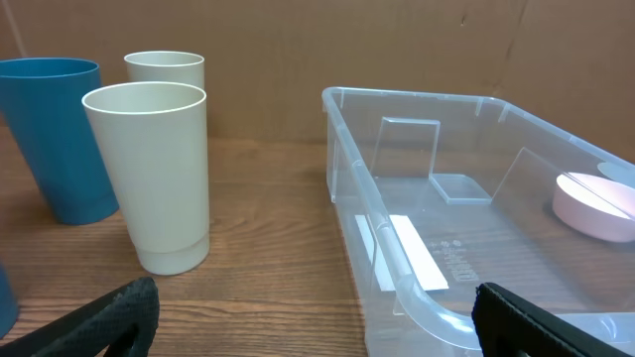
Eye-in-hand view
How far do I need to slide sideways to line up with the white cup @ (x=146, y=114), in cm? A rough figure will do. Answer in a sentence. Measured left/right from the fingertips, the white cup @ (x=146, y=114) sits 12 cm left.
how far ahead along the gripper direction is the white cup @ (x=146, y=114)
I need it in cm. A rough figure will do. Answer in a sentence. The forward distance from the fingertips along the gripper's pointing direction to the white cup @ (x=146, y=114) is 15 cm.
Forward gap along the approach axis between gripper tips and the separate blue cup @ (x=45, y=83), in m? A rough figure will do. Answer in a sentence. The remaining forward travel before the fingers are even with the separate blue cup @ (x=45, y=83) is 0.22 m.
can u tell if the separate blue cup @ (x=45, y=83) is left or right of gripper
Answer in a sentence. Aligning the TCP with the separate blue cup @ (x=45, y=83) requires a shift to the left.
